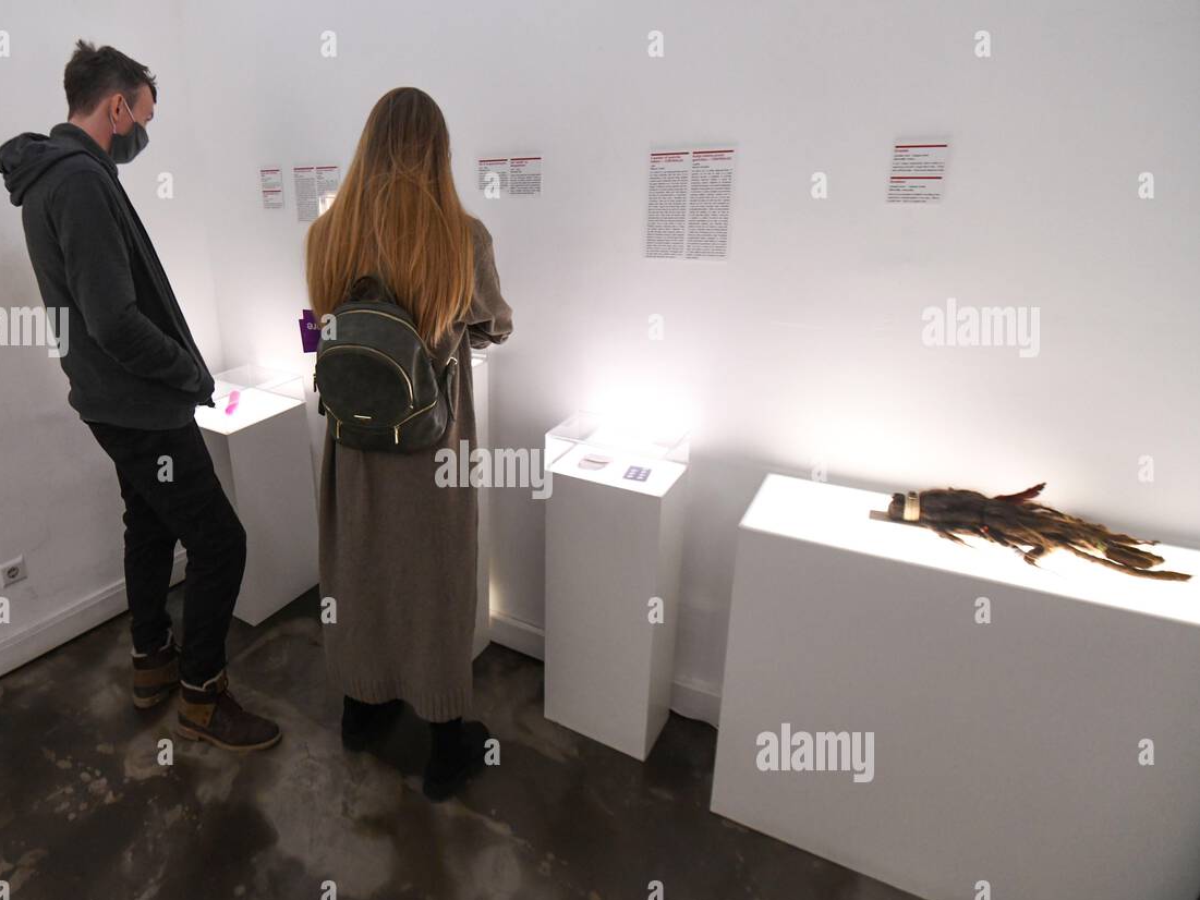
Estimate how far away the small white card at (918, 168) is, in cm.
167.5
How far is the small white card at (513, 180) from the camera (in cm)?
223.0
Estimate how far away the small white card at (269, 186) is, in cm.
286.5
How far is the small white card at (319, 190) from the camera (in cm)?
275.0
